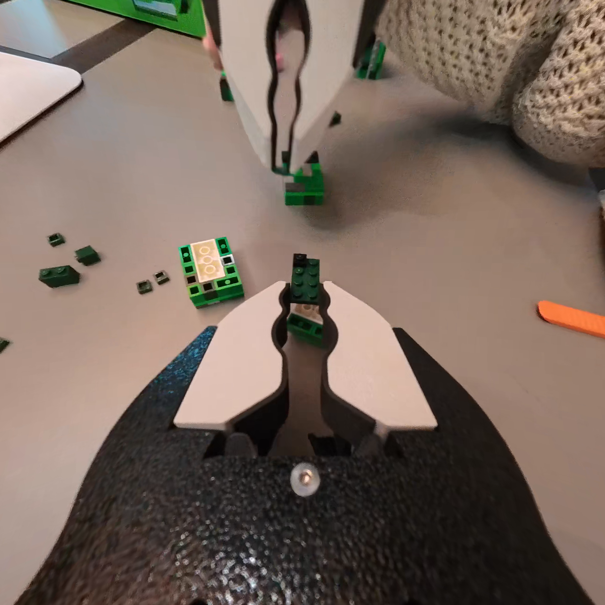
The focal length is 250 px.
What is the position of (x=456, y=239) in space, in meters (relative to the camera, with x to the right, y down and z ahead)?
(0.131, -0.054, 0.216)

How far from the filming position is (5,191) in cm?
19.5

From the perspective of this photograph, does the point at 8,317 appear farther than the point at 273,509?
Yes

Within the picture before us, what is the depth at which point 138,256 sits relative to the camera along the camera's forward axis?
18.0cm

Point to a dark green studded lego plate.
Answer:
(306,281)

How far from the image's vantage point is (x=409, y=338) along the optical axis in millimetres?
90

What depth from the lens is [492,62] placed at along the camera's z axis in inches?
8.25

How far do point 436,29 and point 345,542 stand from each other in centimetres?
31.4

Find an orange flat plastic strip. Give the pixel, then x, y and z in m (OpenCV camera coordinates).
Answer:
(569, 319), at (0.191, 0.012, 0.182)

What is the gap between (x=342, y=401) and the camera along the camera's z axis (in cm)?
6.8

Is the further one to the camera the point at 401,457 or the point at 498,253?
the point at 498,253

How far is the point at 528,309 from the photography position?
7.44 inches

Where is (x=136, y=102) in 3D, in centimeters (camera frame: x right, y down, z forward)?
(-17.3, -20.7, 26.4)

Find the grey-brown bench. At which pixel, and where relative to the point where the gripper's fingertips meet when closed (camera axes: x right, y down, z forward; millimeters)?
(425, 262), offset (98, -23, 58)

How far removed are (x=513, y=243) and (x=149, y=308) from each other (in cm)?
29.1

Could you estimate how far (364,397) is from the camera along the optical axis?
7.0 cm

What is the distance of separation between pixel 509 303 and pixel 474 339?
0.158 feet

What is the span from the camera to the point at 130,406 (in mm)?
67

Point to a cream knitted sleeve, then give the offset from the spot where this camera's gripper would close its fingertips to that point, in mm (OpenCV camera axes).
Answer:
(491, 65), offset (157, -188, 67)

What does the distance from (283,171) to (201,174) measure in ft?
0.344

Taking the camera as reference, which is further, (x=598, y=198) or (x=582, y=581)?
(x=598, y=198)
